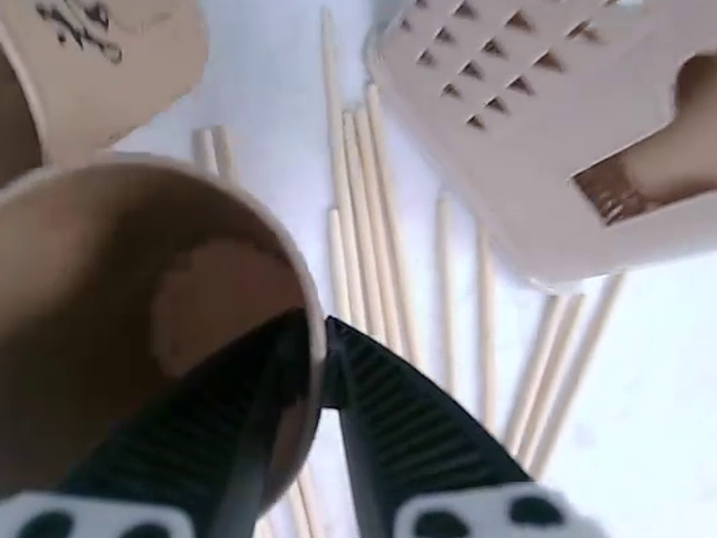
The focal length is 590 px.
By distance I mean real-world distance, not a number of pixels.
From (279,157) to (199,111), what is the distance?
0.037 metres

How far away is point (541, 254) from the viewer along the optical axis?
0.798ft

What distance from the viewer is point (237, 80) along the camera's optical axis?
0.812 feet

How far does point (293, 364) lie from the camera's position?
0.401ft

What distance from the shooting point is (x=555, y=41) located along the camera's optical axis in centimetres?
17.0

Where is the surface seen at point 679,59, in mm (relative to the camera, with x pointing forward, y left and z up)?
(144, -78, 51)

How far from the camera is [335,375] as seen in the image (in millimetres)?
123

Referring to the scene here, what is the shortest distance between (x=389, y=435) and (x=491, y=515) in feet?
0.078

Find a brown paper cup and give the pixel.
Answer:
(118, 317)

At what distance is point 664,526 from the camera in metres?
0.274

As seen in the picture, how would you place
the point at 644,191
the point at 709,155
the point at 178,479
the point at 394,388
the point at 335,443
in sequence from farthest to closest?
1. the point at 335,443
2. the point at 644,191
3. the point at 709,155
4. the point at 394,388
5. the point at 178,479

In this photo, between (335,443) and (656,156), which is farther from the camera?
(335,443)

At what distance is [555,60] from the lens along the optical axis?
174mm

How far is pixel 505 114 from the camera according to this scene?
0.670ft

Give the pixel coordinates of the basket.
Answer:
(575,83)

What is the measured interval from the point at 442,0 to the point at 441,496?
168 mm

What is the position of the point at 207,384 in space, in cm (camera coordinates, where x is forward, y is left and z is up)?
(10.8, 2.7, -2.1)

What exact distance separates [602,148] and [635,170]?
0.038 feet

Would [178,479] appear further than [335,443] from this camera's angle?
No
